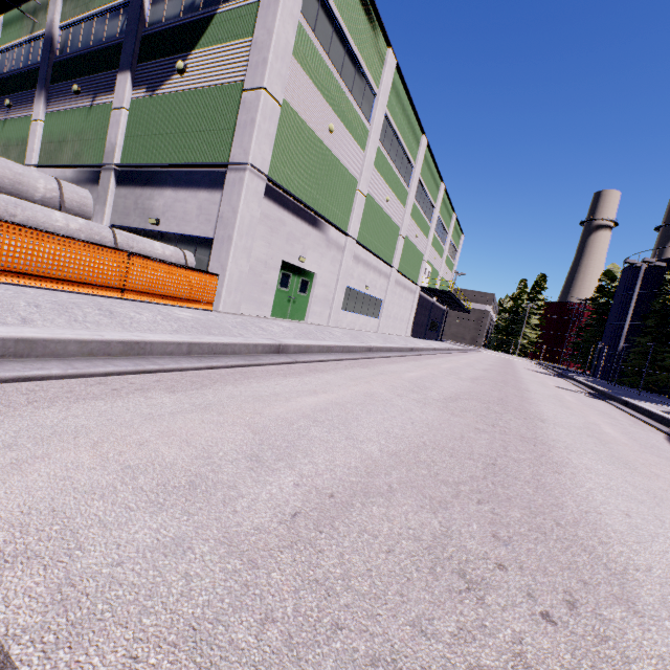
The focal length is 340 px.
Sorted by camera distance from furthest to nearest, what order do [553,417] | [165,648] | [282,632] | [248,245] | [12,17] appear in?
1. [12,17]
2. [248,245]
3. [553,417]
4. [282,632]
5. [165,648]

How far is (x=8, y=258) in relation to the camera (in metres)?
6.70

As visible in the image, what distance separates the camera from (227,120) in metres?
12.0

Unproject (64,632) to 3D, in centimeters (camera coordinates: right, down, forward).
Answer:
(-77, 84, 95)

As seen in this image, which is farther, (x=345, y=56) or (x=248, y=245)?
(x=345, y=56)

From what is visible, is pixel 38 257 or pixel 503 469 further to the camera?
pixel 38 257

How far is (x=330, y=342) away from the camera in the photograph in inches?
314

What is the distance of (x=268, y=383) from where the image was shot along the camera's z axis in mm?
4137

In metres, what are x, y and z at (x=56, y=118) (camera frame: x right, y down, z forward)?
(-14.90, -11.55, 17.89)

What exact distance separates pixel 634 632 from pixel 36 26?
3217cm

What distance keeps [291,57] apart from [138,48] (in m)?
7.90

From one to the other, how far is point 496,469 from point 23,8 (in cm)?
3391

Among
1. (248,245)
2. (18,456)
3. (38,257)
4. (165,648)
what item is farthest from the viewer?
(248,245)

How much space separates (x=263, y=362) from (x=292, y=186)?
424 inches

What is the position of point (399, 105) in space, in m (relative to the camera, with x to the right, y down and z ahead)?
(3.93, -14.04, 20.47)

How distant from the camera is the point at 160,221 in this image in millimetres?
13547

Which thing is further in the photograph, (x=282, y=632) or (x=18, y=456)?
(x=18, y=456)

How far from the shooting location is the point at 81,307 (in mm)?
6355

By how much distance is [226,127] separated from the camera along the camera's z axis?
12.1m

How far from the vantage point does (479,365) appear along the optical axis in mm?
16094

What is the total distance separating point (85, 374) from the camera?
2.94 metres

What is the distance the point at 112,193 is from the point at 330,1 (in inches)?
473

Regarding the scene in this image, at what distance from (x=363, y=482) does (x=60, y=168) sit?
23.1m
